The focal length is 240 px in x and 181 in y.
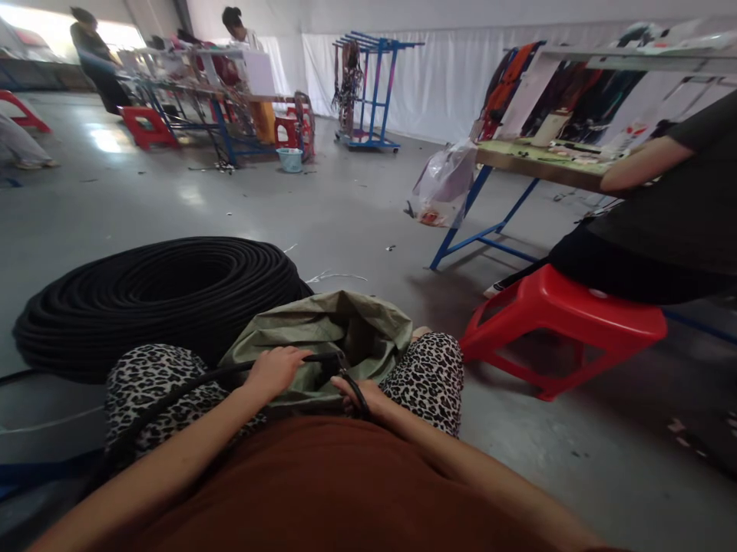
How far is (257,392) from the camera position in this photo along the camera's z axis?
35.6 cm

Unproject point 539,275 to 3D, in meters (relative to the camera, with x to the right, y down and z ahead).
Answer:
(0.534, -0.004, 0.761)

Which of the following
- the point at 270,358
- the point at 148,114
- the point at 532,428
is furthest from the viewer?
the point at 148,114

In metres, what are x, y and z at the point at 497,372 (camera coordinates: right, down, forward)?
(0.501, 0.500, 0.948)

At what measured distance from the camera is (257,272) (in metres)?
0.843

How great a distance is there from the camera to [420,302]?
1.193 meters

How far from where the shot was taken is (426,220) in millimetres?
1118

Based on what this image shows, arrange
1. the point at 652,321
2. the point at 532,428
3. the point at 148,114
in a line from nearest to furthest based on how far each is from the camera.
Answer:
the point at 652,321
the point at 532,428
the point at 148,114

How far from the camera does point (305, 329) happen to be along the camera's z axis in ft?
2.490

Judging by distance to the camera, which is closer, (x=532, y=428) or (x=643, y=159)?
(x=643, y=159)

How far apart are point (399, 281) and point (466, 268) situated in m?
0.482

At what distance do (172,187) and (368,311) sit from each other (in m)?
2.292

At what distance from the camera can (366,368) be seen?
71.3 cm

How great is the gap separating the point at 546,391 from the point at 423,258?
0.985 metres

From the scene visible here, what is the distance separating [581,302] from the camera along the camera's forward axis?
26.20 inches

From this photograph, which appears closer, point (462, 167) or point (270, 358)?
point (270, 358)

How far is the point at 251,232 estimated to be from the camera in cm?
156.2

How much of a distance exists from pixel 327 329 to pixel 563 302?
0.693 m

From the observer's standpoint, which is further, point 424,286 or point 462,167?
point 424,286

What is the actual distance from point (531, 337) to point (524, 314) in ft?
2.335

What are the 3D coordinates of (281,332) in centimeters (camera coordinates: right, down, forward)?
(-24.7, 21.3, 68.6)

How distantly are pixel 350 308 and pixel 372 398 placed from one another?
1.583 ft

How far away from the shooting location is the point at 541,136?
0.994 metres
